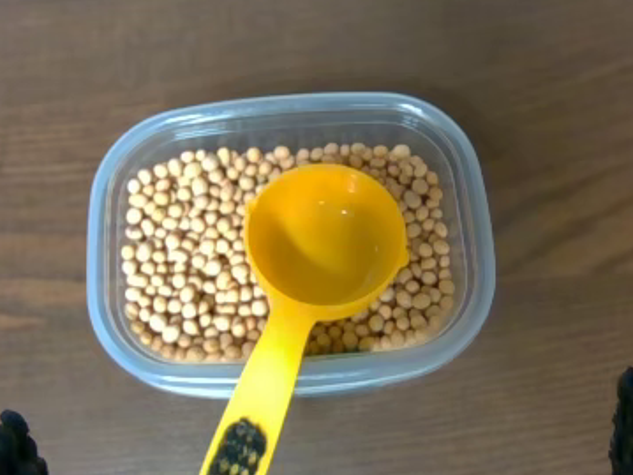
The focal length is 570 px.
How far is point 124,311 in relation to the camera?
226 mm

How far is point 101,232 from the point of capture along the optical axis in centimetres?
23.1

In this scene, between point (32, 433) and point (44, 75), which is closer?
point (32, 433)

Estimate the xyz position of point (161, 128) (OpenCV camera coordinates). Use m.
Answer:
(-0.065, -0.046, 0.240)

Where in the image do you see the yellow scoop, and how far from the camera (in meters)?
(320,253), 0.241 meters

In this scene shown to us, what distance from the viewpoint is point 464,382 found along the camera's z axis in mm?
280

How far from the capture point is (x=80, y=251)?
0.303 meters

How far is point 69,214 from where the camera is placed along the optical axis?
309 millimetres

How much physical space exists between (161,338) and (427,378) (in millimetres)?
131

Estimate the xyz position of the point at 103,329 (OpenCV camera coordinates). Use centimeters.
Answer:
(-8.2, 3.5, 21.8)

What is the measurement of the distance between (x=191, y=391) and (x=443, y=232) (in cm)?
12.2

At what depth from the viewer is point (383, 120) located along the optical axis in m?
0.246

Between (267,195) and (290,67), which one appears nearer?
(267,195)

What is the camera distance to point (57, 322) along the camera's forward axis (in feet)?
0.961

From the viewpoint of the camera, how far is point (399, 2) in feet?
1.115

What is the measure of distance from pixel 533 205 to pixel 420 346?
5.08 inches

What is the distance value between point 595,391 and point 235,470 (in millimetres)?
183

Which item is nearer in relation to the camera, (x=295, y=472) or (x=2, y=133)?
(x=295, y=472)

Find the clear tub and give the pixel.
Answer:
[462,313]
